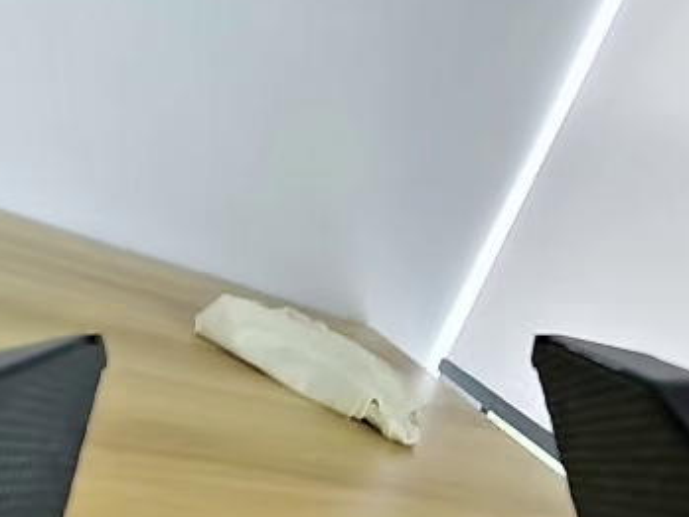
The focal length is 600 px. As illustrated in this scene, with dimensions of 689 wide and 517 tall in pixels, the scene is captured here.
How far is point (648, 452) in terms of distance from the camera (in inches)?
2.89

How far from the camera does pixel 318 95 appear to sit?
772 millimetres

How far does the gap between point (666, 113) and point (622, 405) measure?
888 millimetres

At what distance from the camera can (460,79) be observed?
867 millimetres

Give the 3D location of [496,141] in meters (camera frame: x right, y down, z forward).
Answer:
(0.215, -0.168, 0.926)

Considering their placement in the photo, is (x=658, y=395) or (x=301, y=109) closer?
(x=658, y=395)

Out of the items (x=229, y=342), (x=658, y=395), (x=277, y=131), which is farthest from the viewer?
(x=277, y=131)

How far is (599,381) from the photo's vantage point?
0.084 metres

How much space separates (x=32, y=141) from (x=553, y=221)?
27.95 inches

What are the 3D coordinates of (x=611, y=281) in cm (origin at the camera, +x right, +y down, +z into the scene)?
(34.5, 3.2, 84.9)

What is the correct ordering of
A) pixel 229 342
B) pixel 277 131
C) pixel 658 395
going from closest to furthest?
1. pixel 658 395
2. pixel 229 342
3. pixel 277 131

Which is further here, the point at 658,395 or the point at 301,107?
the point at 301,107

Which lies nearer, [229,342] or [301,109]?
[229,342]

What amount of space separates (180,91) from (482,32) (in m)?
0.421

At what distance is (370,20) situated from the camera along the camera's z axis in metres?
0.775

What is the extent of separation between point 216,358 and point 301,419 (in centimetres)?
10.4

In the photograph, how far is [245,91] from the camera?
72.4 cm

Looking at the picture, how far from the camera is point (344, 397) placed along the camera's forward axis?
52.7 centimetres

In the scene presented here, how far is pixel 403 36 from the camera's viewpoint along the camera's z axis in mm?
805

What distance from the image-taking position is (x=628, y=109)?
893mm

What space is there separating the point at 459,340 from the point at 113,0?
697 millimetres

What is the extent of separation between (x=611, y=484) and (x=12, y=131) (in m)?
0.683

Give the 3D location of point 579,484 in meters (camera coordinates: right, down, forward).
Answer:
(0.033, 0.033, 0.090)
